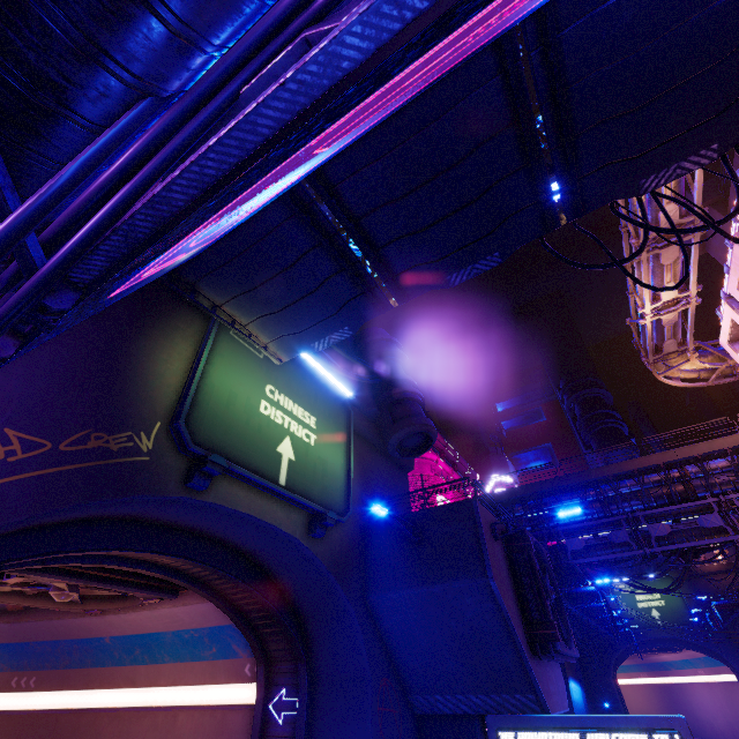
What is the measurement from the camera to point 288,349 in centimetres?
1095

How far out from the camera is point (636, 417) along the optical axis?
67312 mm

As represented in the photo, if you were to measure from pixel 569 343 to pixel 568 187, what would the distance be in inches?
2971

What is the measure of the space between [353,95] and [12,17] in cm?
196

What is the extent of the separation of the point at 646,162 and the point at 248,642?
64.8 feet

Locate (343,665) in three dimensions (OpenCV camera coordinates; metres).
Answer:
(-0.94, 10.73, 13.38)

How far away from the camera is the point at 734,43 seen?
596cm

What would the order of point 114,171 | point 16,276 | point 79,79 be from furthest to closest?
point 16,276
point 114,171
point 79,79

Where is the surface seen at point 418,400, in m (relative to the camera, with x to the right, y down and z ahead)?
(2.55, 1.59, 19.22)

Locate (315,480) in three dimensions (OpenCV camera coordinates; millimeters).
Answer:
(-1917, 3979, 13195)

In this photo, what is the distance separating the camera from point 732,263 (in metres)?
15.7

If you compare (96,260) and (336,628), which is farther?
(336,628)

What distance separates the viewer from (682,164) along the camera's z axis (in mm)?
7277

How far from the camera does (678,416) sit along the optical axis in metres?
69.8

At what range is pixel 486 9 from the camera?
106 inches

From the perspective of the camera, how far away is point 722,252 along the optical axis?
22.5m

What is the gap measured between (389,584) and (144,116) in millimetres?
15260

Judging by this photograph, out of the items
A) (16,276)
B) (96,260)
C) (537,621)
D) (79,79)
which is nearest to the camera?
(79,79)

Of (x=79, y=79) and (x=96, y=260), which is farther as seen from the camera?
(x=96, y=260)

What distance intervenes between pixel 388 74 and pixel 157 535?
12.7 metres

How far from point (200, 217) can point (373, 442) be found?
16996 mm

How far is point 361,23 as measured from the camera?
6.68ft

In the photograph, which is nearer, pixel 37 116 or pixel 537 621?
pixel 37 116
